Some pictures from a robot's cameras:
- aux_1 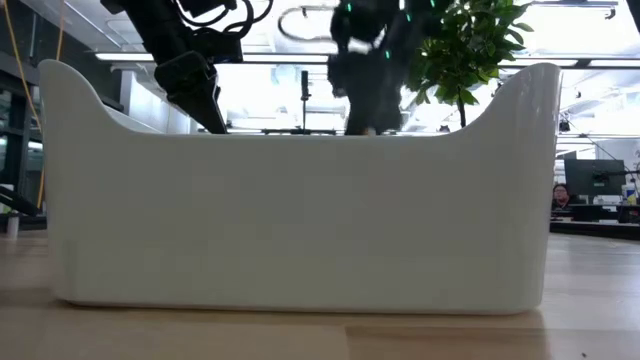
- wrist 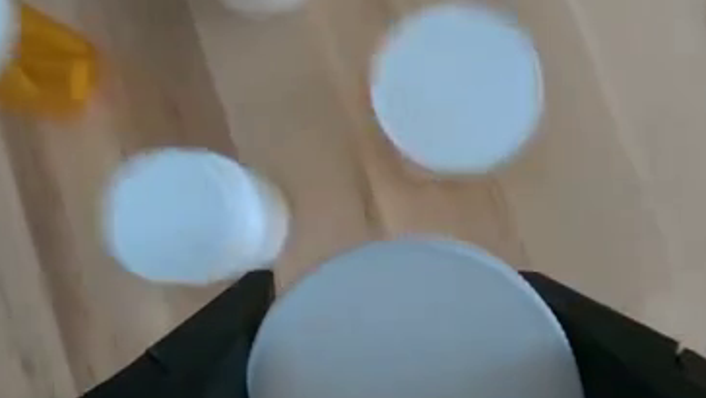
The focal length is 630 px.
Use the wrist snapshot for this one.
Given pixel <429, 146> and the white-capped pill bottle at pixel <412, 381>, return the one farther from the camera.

Pixel <429, 146>.

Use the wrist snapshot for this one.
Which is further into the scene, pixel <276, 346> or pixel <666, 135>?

Pixel <666, 135>.

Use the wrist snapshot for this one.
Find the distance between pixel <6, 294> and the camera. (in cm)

Roughly 24.0 cm.

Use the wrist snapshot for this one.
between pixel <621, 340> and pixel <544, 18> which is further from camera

Pixel <544, 18>.

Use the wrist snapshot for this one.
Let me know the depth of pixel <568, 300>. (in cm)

Roughly 9.3 cm.

